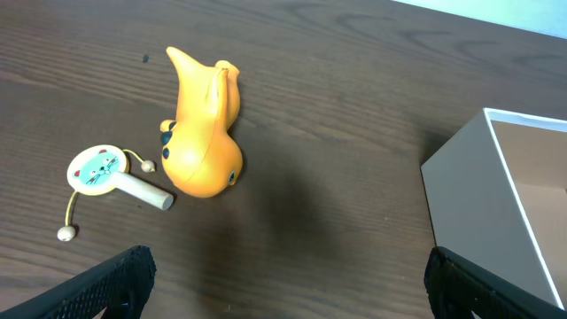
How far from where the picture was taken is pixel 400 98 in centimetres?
38.2

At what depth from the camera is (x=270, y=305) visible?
0.23m

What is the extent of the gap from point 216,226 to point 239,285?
0.06 m

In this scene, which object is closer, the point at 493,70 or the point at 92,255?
the point at 92,255

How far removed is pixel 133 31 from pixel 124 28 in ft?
0.04

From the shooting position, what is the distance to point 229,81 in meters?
0.28

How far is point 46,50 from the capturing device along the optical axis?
0.34m

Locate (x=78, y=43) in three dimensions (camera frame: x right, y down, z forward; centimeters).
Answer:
(-25.5, -14.3, 35.1)

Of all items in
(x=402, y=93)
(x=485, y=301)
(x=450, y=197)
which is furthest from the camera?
(x=402, y=93)

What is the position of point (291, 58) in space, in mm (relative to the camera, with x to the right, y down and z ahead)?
(9, -139, 393)

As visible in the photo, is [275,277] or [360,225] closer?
[275,277]

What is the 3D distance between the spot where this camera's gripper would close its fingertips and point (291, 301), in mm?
165

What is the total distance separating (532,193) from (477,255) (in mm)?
172

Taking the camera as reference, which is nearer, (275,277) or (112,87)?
(275,277)

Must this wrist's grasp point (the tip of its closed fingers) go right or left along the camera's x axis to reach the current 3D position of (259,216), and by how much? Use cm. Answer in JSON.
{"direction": "left", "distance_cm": 2.4}

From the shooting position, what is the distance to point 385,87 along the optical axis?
0.39 metres

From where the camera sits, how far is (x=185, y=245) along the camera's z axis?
0.25 metres

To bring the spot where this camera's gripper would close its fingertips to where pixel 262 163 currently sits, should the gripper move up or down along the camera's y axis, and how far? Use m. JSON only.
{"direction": "up", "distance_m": 0.030}

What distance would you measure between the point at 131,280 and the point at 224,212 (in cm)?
18.0

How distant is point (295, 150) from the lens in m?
0.32

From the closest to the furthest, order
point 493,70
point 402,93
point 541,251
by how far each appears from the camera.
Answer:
point 541,251 → point 402,93 → point 493,70

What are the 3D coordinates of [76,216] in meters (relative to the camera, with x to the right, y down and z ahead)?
(-0.180, 0.049, 0.245)

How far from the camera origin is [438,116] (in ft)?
1.23

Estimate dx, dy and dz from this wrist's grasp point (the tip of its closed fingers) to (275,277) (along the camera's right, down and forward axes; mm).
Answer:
(-7, 67, 149)

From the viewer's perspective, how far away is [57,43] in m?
0.35

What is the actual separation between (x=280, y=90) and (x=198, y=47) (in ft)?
0.41

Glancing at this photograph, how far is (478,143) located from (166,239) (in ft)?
0.90
